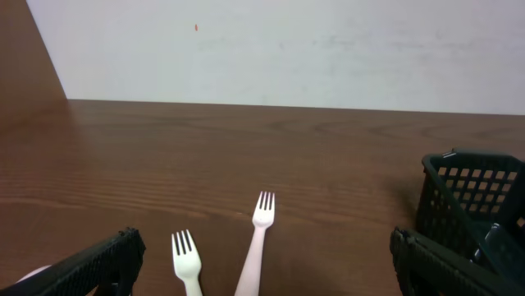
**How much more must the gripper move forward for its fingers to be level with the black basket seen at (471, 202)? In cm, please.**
about 17.6 centimetres

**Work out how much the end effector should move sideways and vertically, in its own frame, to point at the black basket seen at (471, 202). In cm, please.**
right by 23.9 centimetres; down by 11.8 centimetres

